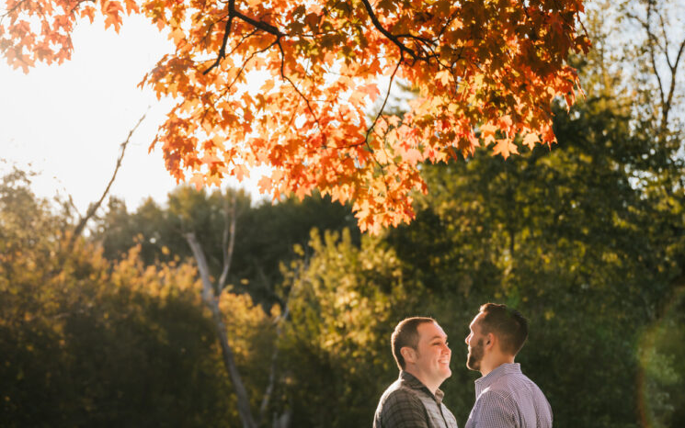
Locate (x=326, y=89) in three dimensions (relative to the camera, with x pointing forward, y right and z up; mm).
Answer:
(5796, -126, 1005)

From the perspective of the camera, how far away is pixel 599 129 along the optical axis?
15.1m

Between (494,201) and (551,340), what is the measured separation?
13.9 feet

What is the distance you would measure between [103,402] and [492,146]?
956cm

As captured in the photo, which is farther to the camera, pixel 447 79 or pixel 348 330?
pixel 348 330

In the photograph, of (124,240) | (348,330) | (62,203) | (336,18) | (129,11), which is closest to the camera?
(336,18)

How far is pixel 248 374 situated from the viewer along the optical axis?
57.3 feet

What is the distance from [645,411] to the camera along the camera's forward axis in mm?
11594

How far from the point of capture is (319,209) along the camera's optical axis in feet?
103

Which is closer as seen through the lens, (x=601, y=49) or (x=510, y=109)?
(x=510, y=109)

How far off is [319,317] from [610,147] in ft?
23.2

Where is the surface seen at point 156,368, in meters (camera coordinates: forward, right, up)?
(15.88, -4.17, -3.47)

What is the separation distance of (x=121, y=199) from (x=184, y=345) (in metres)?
13.0

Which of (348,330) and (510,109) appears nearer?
(510,109)

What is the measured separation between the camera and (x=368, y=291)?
1309cm

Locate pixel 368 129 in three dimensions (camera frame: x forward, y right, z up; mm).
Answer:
(5655, 204, 663)

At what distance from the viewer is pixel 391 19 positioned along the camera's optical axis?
554cm

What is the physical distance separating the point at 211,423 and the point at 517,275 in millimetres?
7888

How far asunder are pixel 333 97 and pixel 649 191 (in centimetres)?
1172

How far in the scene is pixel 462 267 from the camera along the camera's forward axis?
1349cm

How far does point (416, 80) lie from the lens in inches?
211

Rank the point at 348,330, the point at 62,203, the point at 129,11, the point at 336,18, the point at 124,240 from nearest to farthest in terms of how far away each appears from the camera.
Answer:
the point at 336,18, the point at 129,11, the point at 348,330, the point at 62,203, the point at 124,240

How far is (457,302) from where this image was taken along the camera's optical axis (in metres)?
11.9
